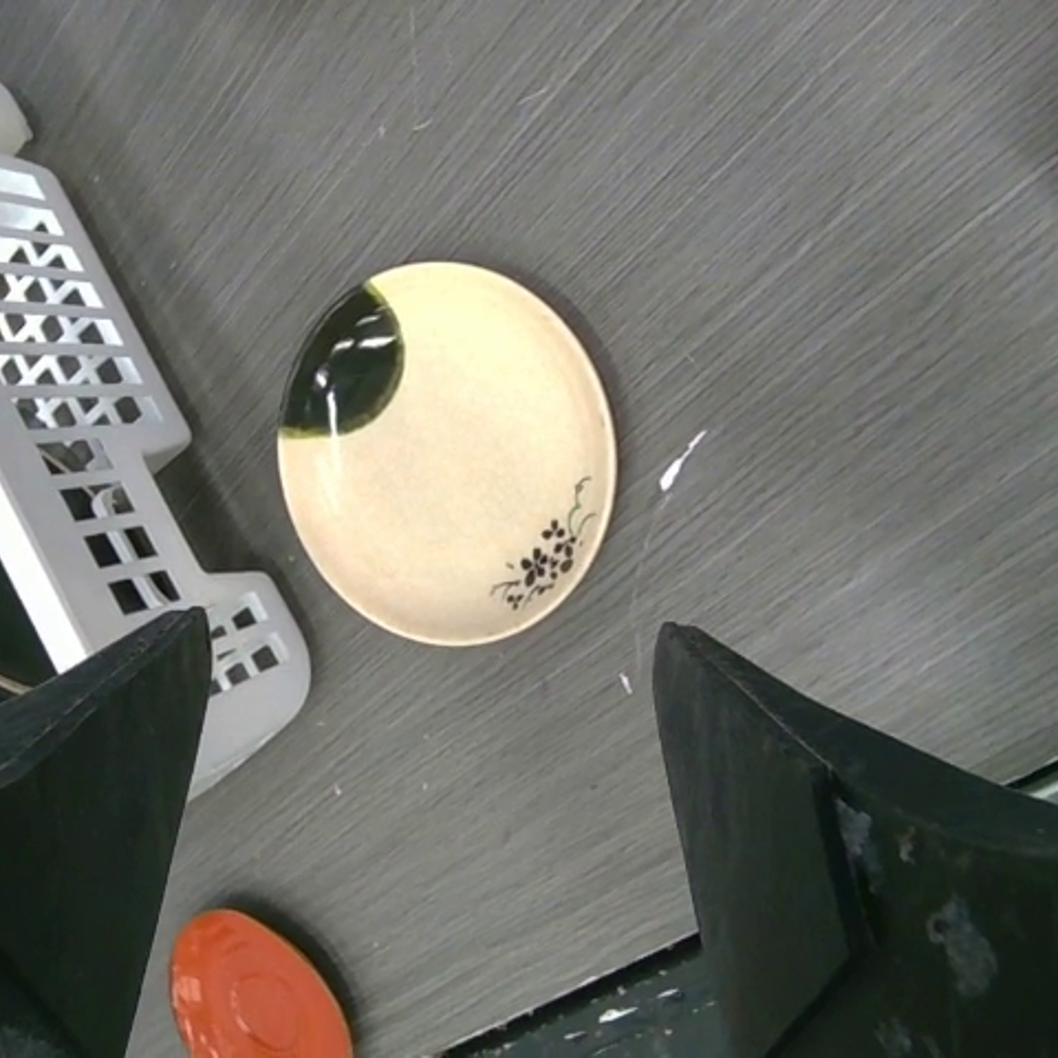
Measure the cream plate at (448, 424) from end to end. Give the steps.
Physical size ≈ 15.1 cm
Endpoints: (447, 263), (447, 644)
Apparent size = 644 - 263 = 381 px
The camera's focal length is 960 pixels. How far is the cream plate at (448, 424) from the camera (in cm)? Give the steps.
Depth = focal length × physical size / apparent size = 960 × 15.1 / 381 = 38.0 cm
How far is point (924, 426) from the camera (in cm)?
30.9
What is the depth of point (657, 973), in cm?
38.9
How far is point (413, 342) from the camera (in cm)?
38.8
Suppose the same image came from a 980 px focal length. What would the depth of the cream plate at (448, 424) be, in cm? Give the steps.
Depth = focal length × physical size / apparent size = 980 × 15.1 / 381 = 38.8 cm
